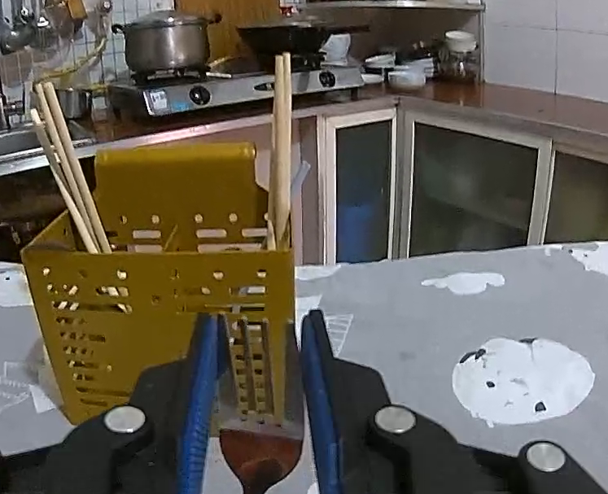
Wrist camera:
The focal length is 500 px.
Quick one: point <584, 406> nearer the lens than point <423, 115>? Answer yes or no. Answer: Yes.
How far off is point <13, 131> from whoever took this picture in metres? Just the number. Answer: 1.24
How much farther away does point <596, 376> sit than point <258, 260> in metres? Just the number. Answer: 0.07
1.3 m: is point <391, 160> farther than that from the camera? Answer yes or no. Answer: Yes.
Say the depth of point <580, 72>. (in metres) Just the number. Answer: 1.54
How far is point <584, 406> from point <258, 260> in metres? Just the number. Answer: 0.25
